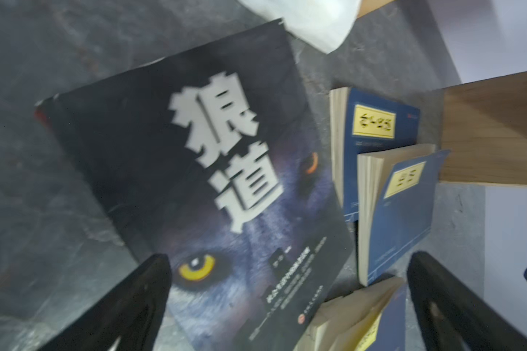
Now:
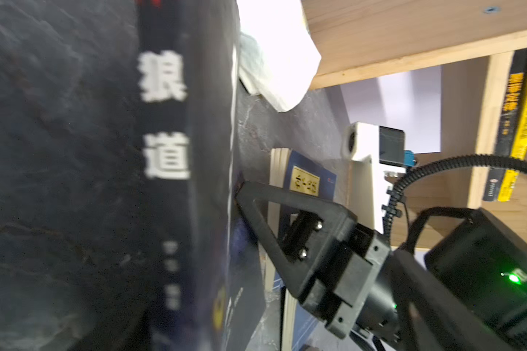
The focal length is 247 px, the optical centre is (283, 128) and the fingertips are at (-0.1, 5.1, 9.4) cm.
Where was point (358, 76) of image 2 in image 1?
out of view
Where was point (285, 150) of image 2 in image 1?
[344, 89]
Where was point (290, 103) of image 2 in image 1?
[338, 40]
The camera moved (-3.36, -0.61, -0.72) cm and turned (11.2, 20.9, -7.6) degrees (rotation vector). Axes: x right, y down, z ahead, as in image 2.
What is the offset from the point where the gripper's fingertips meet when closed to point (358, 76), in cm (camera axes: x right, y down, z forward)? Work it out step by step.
Same point in image 1: out of view, so can't triangulate
Estimated depth ~ 22.2 cm
Right of the camera ~ 6.7 cm
Down from the camera ~ -4.4 cm
From the fingertips = (right, down, depth) - fingertips = (6.7, -4.4, 22.2) - (-0.1, 5.1, 9.4) = (6.8, -9.5, 12.8) cm
Is that point where the fingertips would close? no
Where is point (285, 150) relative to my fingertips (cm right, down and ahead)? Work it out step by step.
Same point in image 1: (344, 89)
Lens distortion: small
Corrected for the turn = (344, 89) rotated by (-11.2, -20.9, 7.6) degrees = (254, 141)
Disparity in x = 254 - 285 = -31 px
Pixels from centre = 254 - 283 = -29 px
Depth = (focal length * move right - pixels from centre * move ahead) / disparity = (247 * (-3.36) - (-29) * (-0.72)) / (-31) = (-829.92 - 20.88) / (-31) = -850.8 / (-31) = 27.4 cm
Right of the camera ~ 0.2 cm
Down from the camera ~ 2.2 cm
From the fingertips = (right, down, depth) - fingertips = (0.2, 2.2, 27.4) - (-0.1, 5.1, 9.4) = (0.3, -2.9, 18.0) cm
Is that point where the fingertips would close? no
